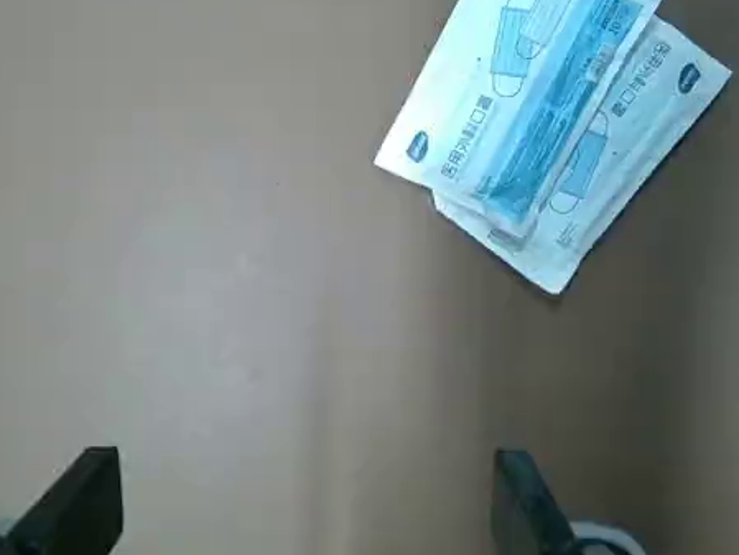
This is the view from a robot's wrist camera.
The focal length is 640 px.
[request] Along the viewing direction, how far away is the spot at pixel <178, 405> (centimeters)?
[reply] about 60.4 centimeters
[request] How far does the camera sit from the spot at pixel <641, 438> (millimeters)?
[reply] about 623 millimeters
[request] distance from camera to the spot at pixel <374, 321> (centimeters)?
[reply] about 59.3 centimeters
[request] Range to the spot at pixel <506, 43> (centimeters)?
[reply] about 53.4 centimeters
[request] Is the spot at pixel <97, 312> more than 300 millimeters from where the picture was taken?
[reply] yes
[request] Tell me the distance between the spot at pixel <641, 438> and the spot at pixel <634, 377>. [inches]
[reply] about 2.4 inches
